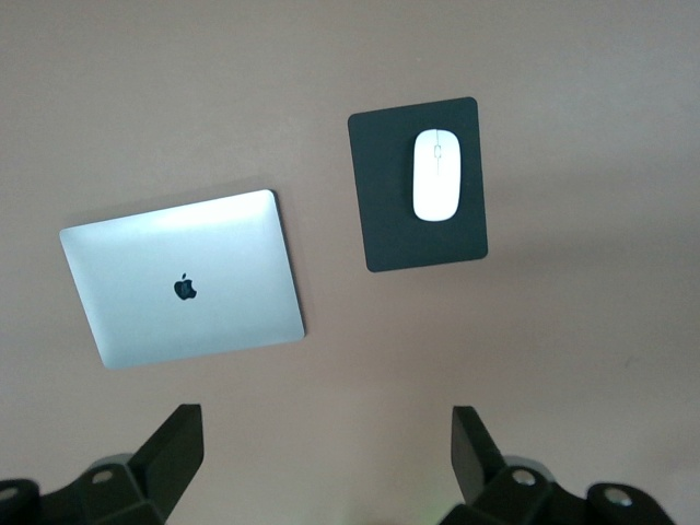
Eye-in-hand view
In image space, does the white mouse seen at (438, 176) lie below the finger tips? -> no
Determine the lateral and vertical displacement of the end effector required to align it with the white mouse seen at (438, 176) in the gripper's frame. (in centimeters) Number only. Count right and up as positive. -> [11.4, 14.2]
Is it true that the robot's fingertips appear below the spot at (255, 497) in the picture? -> no
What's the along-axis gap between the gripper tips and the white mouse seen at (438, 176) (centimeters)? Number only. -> 37.4
